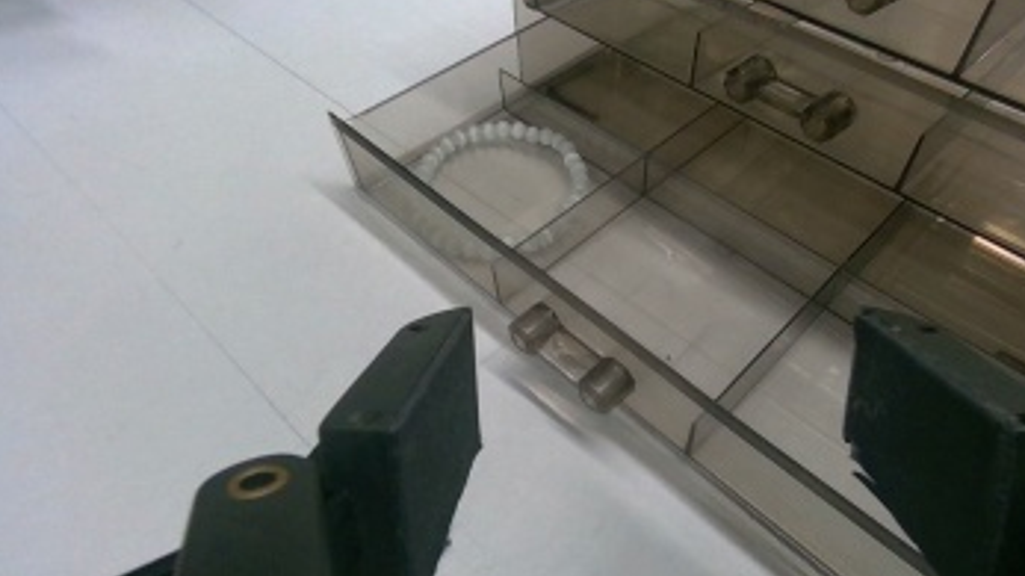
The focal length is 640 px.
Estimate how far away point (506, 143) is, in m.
0.244
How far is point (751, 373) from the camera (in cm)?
17.3
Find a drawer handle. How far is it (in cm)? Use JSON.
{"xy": [825, 113], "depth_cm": 16.8}
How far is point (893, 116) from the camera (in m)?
0.163
